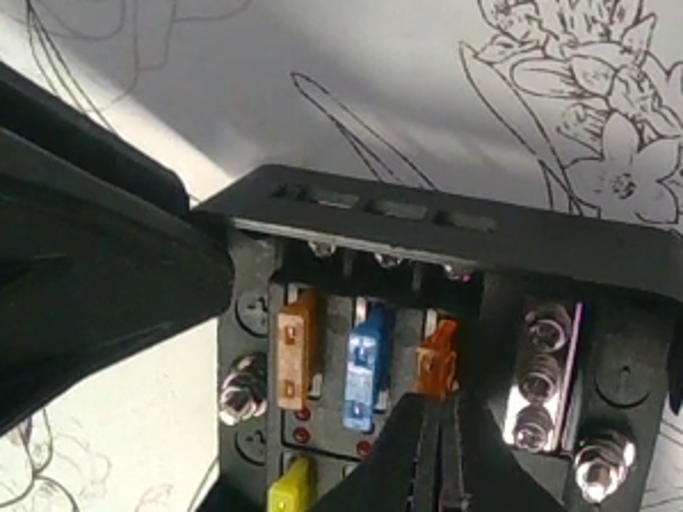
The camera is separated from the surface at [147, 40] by 18.0 cm.
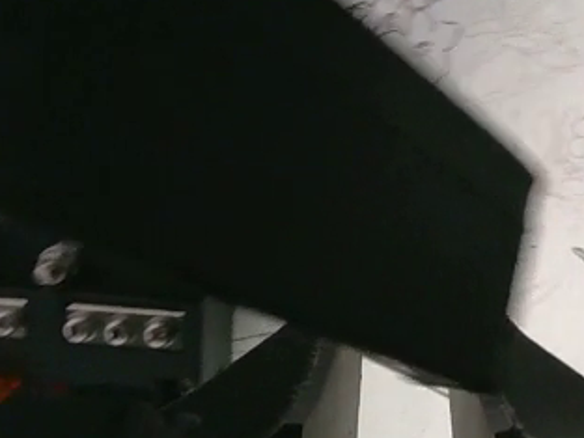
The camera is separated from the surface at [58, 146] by 3.6 cm.
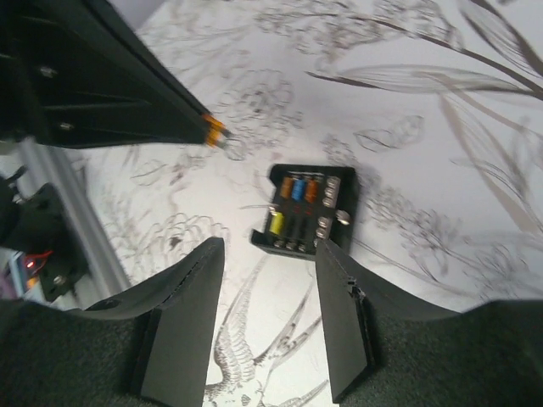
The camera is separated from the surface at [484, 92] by 31.0 cm.
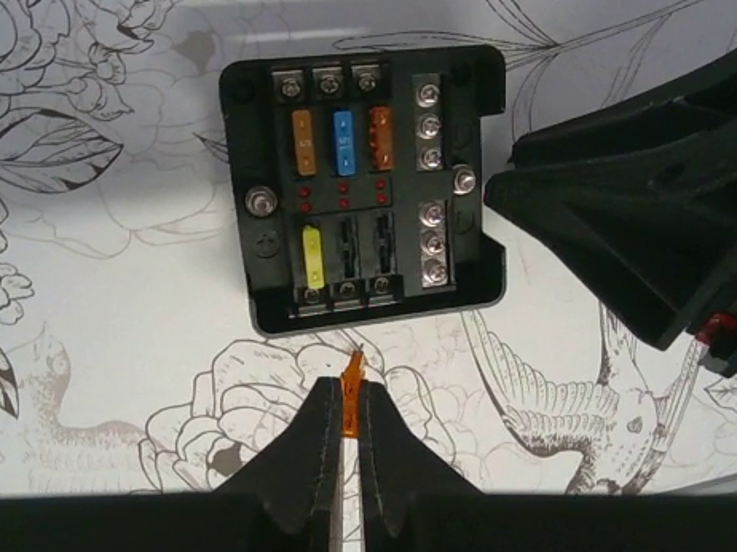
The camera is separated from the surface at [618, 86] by 24.4 cm.
